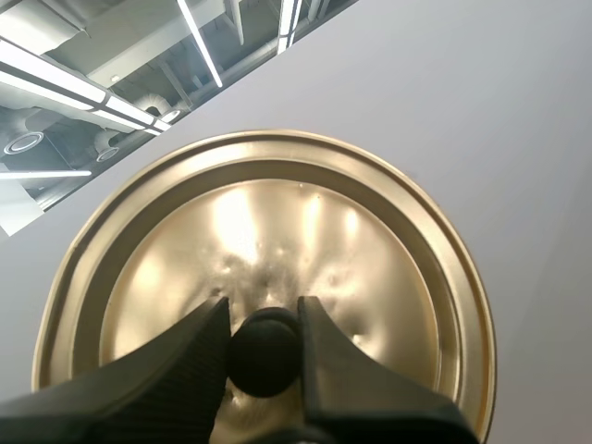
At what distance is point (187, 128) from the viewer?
514 mm

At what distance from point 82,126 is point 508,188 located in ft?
7.82

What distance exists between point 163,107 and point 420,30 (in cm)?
241.0

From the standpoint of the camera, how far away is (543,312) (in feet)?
1.78

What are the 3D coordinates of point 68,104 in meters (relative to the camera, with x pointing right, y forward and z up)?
(-1.014, 1.545, 0.509)

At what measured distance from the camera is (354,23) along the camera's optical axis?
0.51 meters

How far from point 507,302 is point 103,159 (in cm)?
250.5

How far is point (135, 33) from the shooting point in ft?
6.04

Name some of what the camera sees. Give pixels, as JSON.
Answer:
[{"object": "gold lid", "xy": [277, 232]}]

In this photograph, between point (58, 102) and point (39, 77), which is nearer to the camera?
point (39, 77)

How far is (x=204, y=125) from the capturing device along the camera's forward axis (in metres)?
0.52

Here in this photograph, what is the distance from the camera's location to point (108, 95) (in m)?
1.77

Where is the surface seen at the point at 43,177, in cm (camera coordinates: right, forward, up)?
(-148.0, 202.9, 25.1)

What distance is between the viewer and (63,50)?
5.367 ft

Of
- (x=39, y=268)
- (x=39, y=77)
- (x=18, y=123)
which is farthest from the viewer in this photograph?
(x=18, y=123)

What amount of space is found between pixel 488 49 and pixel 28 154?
2.30m

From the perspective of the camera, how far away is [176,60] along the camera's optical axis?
2291mm

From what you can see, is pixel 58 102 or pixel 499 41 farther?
pixel 58 102
